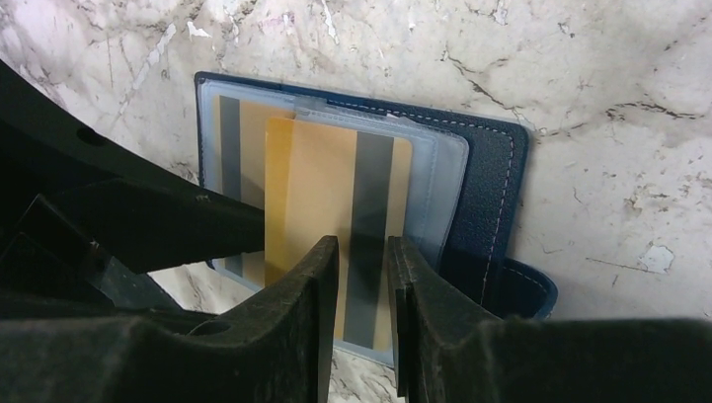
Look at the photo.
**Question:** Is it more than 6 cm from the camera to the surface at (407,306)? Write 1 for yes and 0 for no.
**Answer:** 1

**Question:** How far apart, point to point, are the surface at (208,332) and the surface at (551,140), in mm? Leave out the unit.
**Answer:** 97

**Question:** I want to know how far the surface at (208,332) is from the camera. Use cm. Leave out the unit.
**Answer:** 7.3

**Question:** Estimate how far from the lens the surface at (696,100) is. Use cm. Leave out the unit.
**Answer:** 9.2

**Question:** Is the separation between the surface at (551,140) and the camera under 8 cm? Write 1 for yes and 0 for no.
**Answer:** 0

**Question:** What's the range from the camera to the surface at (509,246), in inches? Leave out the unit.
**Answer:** 5.1

